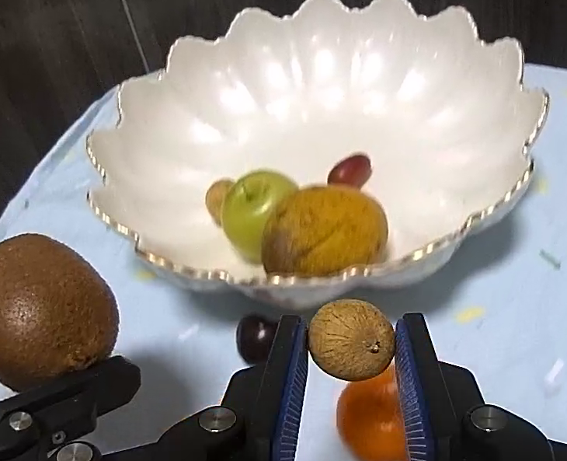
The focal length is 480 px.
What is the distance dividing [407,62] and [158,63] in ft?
1.136

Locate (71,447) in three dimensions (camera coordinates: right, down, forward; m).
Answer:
(-0.039, 0.038, 0.073)

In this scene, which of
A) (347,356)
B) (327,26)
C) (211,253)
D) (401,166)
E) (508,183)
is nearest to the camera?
(347,356)

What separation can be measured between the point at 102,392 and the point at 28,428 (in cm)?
3.1

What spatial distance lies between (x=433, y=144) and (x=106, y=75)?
0.424 m

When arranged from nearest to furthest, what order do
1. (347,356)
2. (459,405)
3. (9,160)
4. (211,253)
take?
(459,405)
(347,356)
(211,253)
(9,160)

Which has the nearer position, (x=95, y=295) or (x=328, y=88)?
(x=95, y=295)

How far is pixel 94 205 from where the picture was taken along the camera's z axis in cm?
24.3

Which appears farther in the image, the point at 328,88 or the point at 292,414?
the point at 328,88

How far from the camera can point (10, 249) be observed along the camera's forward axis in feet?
0.471

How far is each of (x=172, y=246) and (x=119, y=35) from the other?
0.373 metres

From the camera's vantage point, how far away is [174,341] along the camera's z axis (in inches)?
10.19

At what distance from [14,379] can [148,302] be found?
5.89 inches

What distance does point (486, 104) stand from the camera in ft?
0.937

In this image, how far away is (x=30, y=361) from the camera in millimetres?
128

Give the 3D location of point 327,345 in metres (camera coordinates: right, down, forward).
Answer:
(0.010, 0.028, 0.114)

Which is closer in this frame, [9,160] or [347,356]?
[347,356]

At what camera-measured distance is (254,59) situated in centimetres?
37.4

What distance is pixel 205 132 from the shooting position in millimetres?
360

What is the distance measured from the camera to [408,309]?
0.797ft

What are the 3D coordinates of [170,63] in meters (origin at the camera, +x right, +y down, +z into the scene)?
(-0.091, -0.128, 0.352)

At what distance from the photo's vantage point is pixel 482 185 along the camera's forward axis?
0.834ft

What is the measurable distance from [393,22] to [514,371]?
0.274 meters
